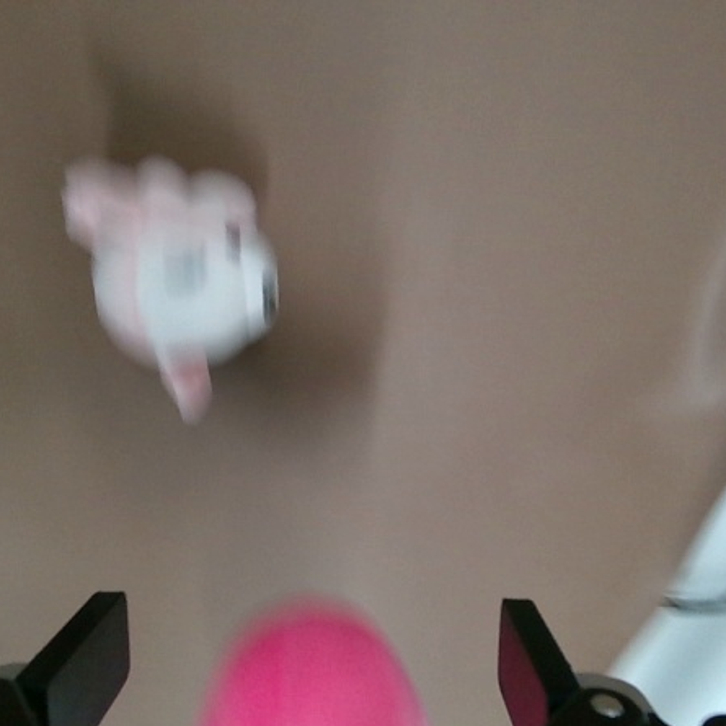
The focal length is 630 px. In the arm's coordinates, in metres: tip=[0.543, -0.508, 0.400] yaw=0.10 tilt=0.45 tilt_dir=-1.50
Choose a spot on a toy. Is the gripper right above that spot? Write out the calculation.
Toy: at (310, 703)
Where the gripper would land: (343, 220)
Gap right in the image ≈ -0.013 m
Gap up in the image ≈ -0.133 m
Image right, in the arm's axes = (cos(yaw), sin(yaw)) = (cos(0.10), sin(0.10)) = (0.995, 0.100)
Image up, in the arm's axes = (-sin(yaw), cos(yaw)) = (-0.100, 0.995)
Move = gap right × image right + gap up × image up = -0.013 × (0.995, 0.100) + (-0.133) × (-0.100, 0.995) = (0.000, -0.134) m
New position = tip + move = (0.543, -0.508) + (0.000, -0.134) = (0.543, -0.642) m
Distance to move = √(0.000² + (-0.134)²) = 0.134 m
Lined up (within 0.02 m)? 0.134 ≥ 0.02, so no
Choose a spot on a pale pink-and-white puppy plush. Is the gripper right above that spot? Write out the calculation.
Pale pink-and-white puppy plush: at (173, 289)
Where the gripper would land: (343, 220)
Gap right in the image ≈ -0.104 m
Gap up in the image ≈ -0.006 m
Image right, in the arm's axes = (cos(yaw), sin(yaw)) = (cos(0.10), sin(0.10)) = (0.995, 0.100)
Image up, in the arm's axes = (-sin(yaw), cos(yaw)) = (-0.100, 0.995)
Move = gap right × image right + gap up × image up = -0.104 × (0.995, 0.100) + (-0.006) × (-0.100, 0.995) = (-0.103, -0.016) m
New position = tip + move = (0.543, -0.508) + (-0.103, -0.016) = (0.440, -0.524) m
Distance to move = √((-0.103)² + (-0.016)²) = 0.104 m
Lined up (within 0.02 m)? 0.104 ≥ 0.02, so no
